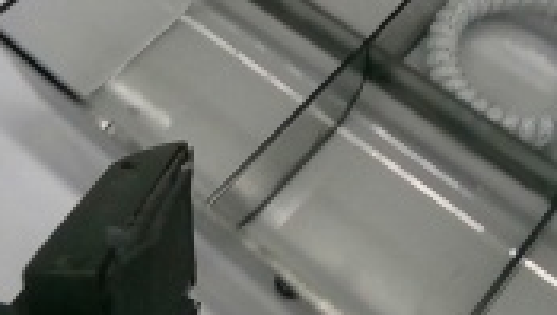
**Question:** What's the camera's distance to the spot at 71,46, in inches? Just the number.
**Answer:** 7.1

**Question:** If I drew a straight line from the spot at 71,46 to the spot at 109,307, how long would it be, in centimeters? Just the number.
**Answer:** 12.5

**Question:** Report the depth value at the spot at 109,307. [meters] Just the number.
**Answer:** 0.069

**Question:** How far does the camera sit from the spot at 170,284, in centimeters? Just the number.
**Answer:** 8.6

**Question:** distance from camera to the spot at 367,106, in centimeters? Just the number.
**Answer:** 18.4

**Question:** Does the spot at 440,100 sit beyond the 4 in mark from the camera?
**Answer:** Yes.

